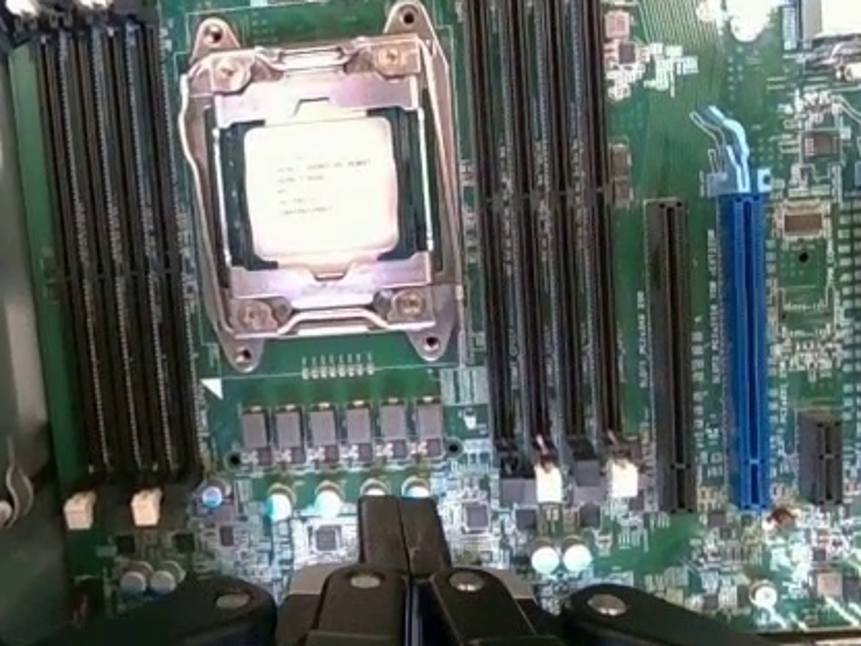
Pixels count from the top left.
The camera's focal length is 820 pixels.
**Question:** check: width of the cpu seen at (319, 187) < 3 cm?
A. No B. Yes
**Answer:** A

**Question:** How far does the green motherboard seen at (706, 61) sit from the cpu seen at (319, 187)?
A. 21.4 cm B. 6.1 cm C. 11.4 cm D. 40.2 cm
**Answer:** C

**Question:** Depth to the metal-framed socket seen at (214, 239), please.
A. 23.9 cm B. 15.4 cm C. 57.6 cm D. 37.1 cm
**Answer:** A

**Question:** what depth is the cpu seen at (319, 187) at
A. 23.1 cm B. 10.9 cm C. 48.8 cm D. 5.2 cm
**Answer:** A

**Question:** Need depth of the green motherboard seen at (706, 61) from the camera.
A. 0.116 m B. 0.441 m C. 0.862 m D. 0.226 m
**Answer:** D

